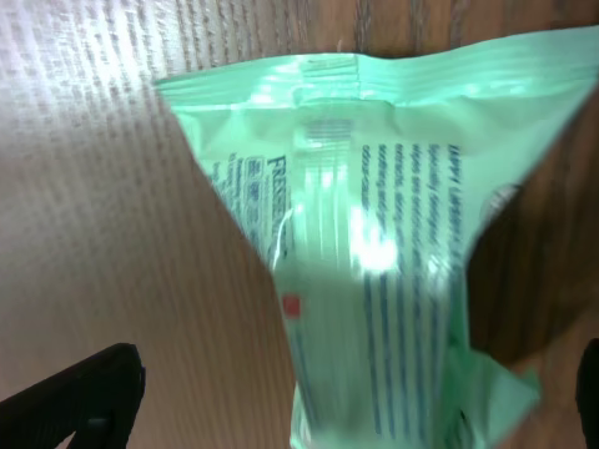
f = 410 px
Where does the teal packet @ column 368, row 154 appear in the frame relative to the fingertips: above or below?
The teal packet @ column 368, row 154 appears above the fingertips in the frame.
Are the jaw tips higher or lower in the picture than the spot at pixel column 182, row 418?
The jaw tips are higher in the picture.
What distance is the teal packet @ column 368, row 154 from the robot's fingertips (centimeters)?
The teal packet @ column 368, row 154 is located 5 cm from the end effector's fingertips.
